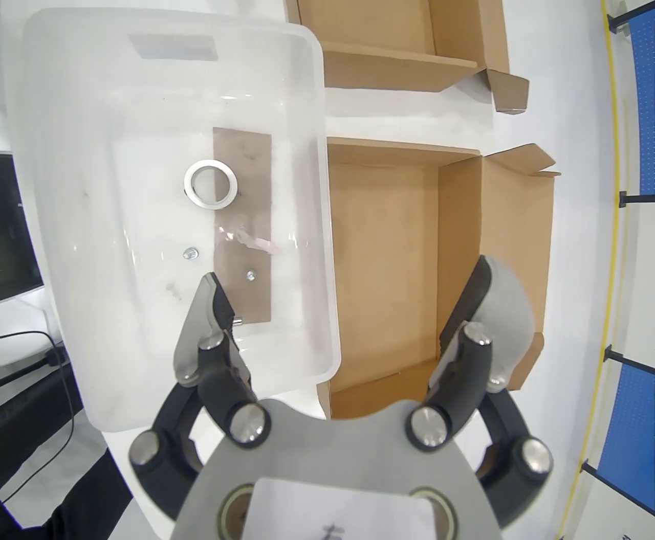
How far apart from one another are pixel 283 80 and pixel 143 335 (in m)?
0.30

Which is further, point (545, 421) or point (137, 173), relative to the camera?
point (545, 421)

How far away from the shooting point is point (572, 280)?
1.77 metres

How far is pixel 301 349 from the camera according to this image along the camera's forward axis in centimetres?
31.5

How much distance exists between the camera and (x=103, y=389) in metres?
0.18

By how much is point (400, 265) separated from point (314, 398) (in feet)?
0.72

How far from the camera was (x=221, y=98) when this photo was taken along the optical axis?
0.25m

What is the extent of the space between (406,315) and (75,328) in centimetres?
36.3

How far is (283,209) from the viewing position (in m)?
0.29

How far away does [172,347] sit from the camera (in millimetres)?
261

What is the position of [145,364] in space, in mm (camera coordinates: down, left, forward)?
(117, 207, 252)

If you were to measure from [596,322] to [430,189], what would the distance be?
282.3 centimetres

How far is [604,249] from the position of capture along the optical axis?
6.278ft

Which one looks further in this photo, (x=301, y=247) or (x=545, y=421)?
(x=545, y=421)

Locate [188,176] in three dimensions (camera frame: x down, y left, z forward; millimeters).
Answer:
(-80, 146, 237)

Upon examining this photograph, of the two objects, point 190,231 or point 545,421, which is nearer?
point 190,231

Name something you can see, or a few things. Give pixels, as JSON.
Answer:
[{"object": "clear bin", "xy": [320, 152]}, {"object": "ring", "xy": [209, 184]}]

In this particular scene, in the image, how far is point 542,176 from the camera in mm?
419
